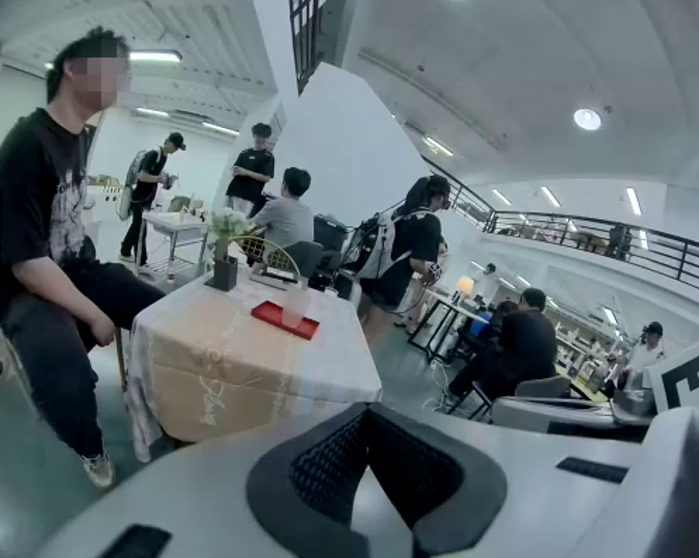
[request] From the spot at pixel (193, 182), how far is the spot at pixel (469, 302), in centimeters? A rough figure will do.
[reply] Estimated: 562 cm.
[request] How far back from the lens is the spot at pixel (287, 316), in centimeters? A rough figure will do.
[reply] Close to 60 cm.
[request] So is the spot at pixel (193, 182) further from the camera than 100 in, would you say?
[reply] Yes.
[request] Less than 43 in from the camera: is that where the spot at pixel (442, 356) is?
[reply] No.
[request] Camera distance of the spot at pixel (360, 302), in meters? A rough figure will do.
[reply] The spot at pixel (360, 302) sits about 1.21 m away.
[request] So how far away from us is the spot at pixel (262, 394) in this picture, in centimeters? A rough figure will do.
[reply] Maybe 42 cm.
